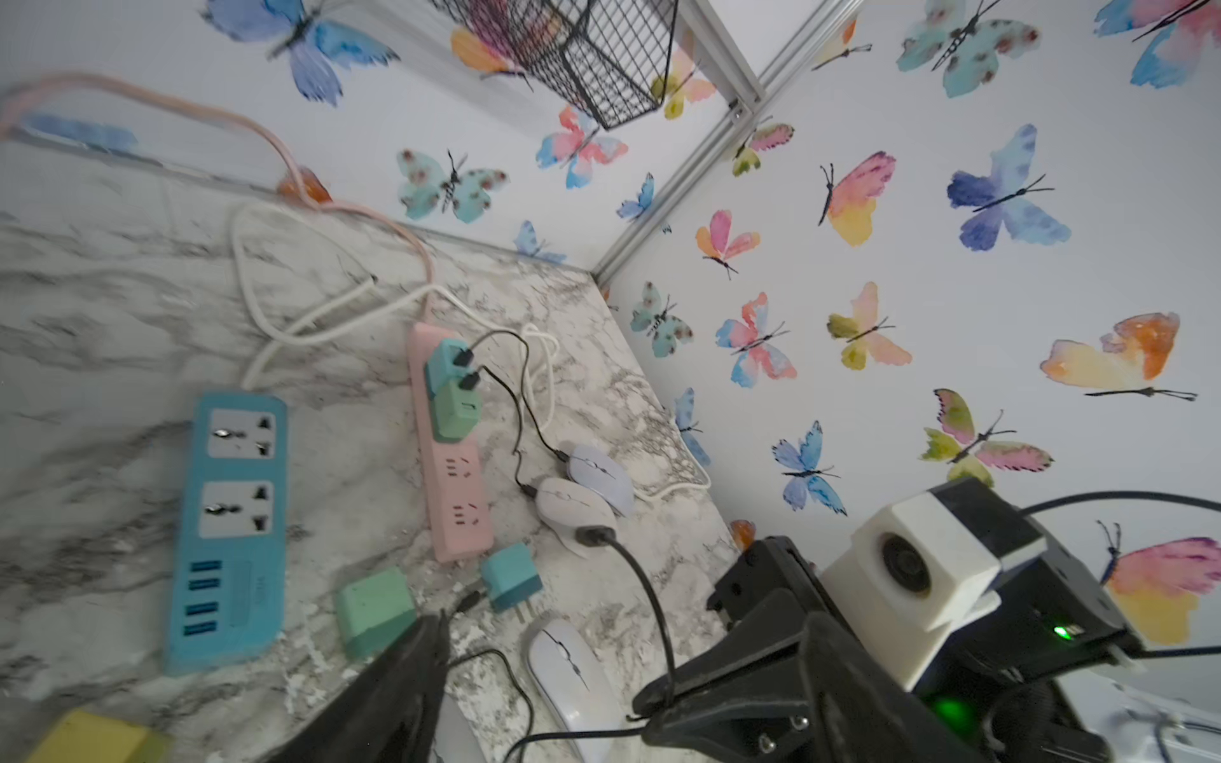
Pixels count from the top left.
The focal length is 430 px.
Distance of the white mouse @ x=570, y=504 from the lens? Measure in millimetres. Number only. 468
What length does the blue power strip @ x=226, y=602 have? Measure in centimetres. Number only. 16.0
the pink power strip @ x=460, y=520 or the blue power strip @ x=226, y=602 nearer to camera blue power strip
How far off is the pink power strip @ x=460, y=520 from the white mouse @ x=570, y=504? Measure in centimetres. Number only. 13.1
